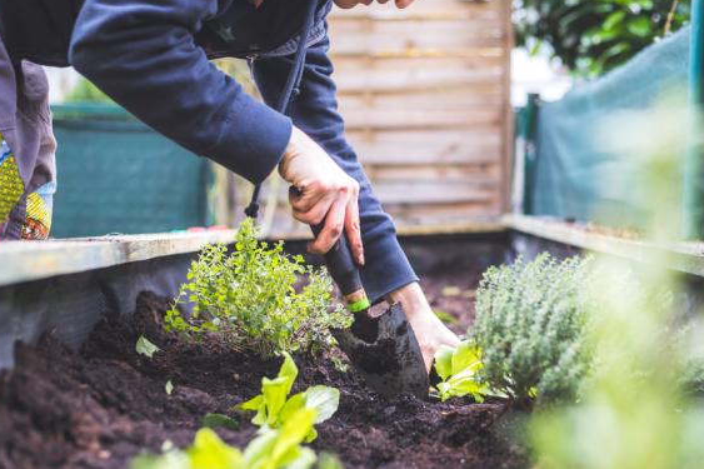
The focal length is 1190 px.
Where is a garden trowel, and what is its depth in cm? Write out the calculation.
Location: (375, 334)
Endpoints: (316, 226), (422, 398)
Size in the image = sqrt((422 - 316)**2 + (398 - 226)**2) = 202 px
Physical size ~ 24.9 cm
Distance = focal length * physical size / size in the image = 1190 * 24.9 / 202 = 146.7 cm
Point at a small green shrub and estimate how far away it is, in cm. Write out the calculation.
Location: (258, 299)
Endpoints: (183, 285), (350, 317)
Size in the image = sqrt((350 - 183)**2 + (317 - 285)**2) = 170 px
Physical size ~ 21.2 cm
Distance = focal length * physical size / size in the image = 1190 * 21.2 / 170 = 148.4 cm
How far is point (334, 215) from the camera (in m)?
1.346
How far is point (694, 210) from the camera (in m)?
1.907
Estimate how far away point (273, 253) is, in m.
1.522
